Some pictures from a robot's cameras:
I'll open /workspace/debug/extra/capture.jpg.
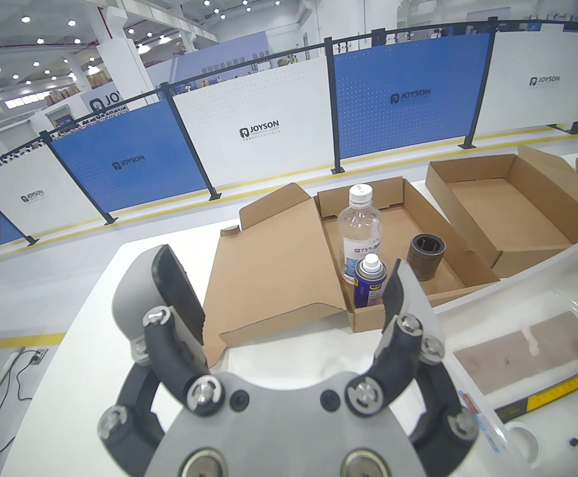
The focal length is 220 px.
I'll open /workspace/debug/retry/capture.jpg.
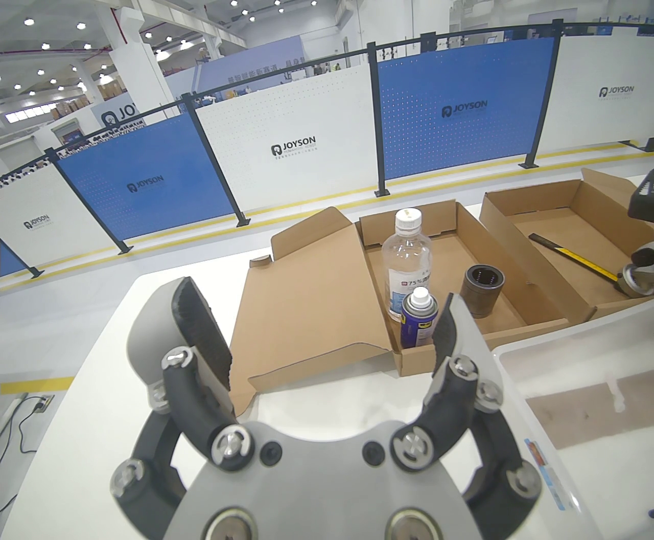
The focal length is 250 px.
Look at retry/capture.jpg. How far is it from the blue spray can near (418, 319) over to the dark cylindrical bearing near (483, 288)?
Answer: Approximately 12 centimeters.
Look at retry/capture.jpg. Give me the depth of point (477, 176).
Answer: Close to 224 centimeters.
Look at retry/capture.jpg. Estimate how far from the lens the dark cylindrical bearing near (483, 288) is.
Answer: I'd estimate 33 centimeters.
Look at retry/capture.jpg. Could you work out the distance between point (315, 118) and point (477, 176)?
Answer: approx 158 centimeters
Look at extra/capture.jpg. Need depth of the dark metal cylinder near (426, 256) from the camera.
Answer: Estimated at 33 centimeters.
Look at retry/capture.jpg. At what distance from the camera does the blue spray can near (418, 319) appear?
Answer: Estimated at 30 centimeters.
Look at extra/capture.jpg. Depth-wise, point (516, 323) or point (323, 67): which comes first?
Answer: Point (516, 323) sits closer.
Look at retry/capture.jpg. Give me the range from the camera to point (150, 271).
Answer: 217 centimeters.
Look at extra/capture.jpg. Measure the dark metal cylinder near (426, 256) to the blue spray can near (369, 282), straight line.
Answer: Approximately 12 centimeters.
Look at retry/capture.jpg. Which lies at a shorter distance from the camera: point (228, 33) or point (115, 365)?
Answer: Point (115, 365) is the nearer one.
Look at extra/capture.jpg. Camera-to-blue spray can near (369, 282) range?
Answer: Looks like 30 centimeters.
